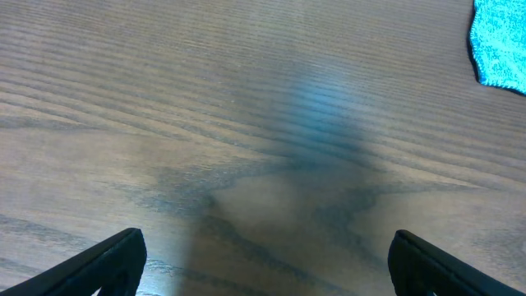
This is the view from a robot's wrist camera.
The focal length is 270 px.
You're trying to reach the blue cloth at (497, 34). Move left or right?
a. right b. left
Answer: a
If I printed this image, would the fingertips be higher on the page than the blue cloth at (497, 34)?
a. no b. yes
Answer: a
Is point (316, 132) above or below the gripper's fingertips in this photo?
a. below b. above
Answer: b
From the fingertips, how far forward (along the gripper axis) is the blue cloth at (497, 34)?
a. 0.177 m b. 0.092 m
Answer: a
